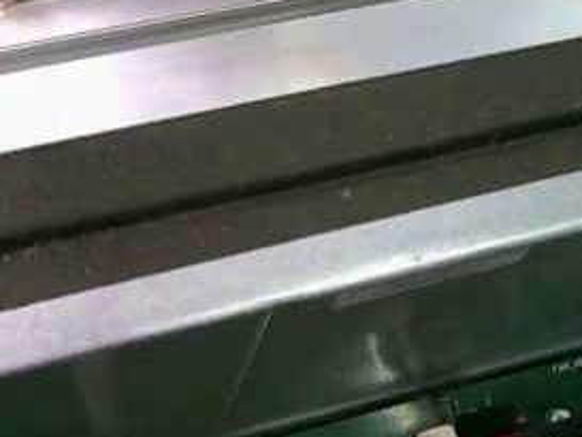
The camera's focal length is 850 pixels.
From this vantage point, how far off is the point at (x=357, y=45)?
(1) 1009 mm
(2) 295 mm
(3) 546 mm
2
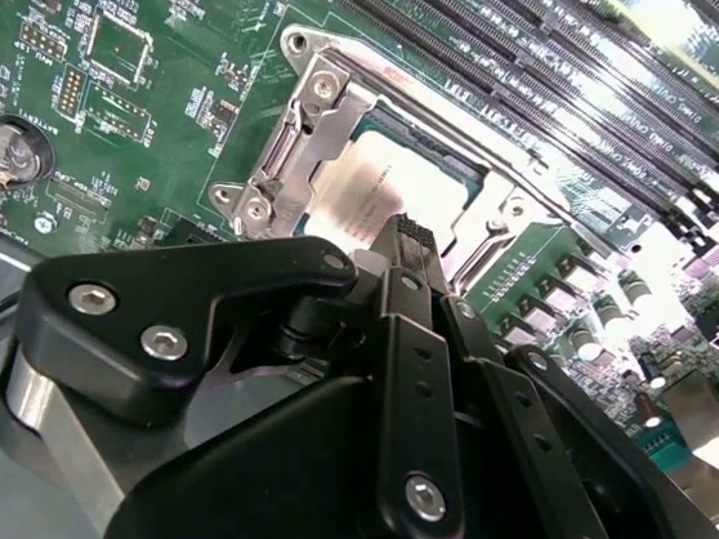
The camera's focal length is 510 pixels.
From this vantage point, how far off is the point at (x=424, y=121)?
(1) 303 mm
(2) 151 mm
2
